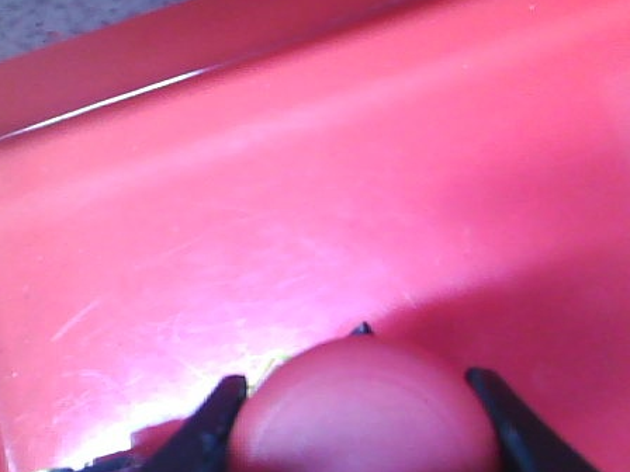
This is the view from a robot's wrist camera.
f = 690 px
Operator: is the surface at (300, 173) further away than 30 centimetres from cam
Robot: No.
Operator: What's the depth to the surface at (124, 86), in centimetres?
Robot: Approx. 19.0 centimetres.
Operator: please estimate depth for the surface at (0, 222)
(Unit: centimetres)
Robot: Approx. 19.8 centimetres.
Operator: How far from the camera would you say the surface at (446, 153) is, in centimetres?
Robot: Approx. 18.1 centimetres.
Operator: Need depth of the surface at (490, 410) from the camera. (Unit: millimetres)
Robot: Approx. 96 millimetres.
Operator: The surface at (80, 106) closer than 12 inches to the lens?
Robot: Yes.
